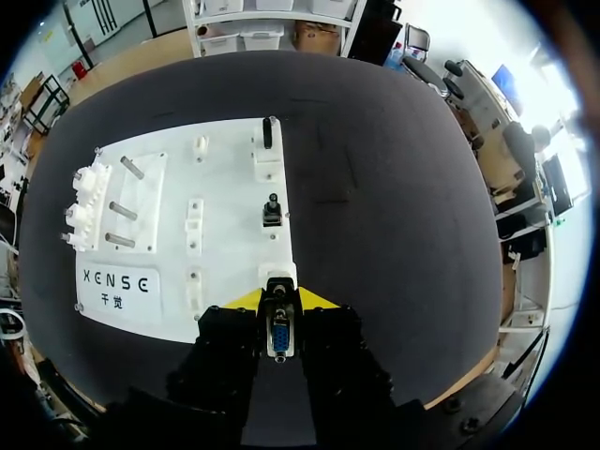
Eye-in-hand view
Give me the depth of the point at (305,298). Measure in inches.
3.8

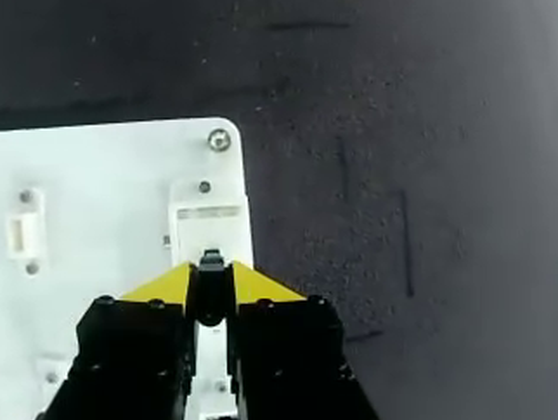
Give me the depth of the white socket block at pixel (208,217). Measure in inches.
5.1

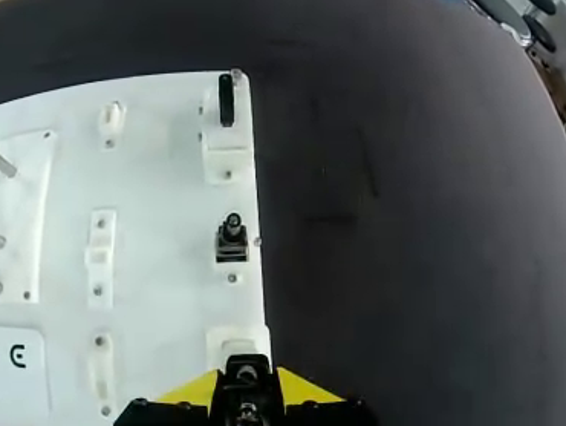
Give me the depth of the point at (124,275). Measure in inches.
6.6

